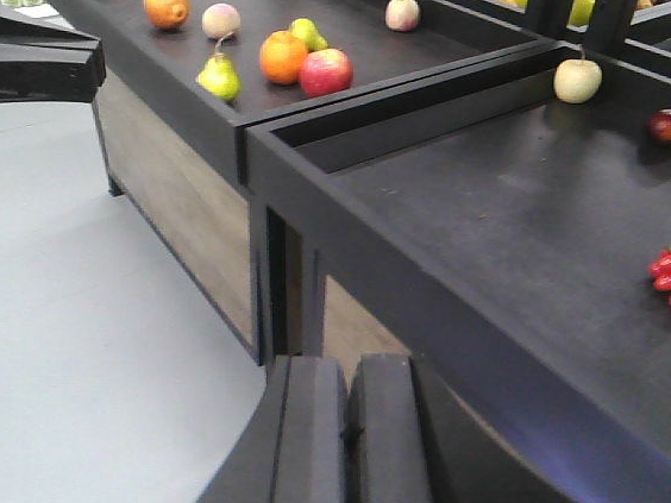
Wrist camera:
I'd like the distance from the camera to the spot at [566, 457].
51.0 cm.
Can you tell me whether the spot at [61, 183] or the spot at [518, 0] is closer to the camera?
The spot at [518, 0].
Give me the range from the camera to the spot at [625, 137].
99.4 cm.
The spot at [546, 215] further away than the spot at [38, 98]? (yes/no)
Yes.
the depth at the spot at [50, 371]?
140.7 cm.
